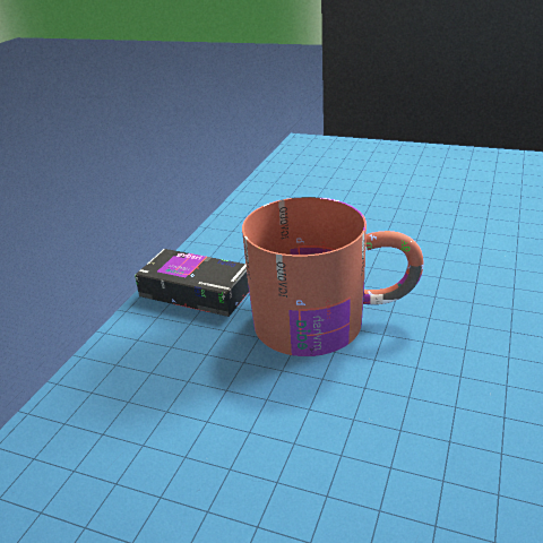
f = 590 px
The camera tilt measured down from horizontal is 33 deg.
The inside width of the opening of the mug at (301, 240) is 73mm.
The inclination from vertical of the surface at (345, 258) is 0 deg.
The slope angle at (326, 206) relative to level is 90 deg.
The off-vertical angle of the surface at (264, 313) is 2 deg.
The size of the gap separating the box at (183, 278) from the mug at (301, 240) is 15mm.
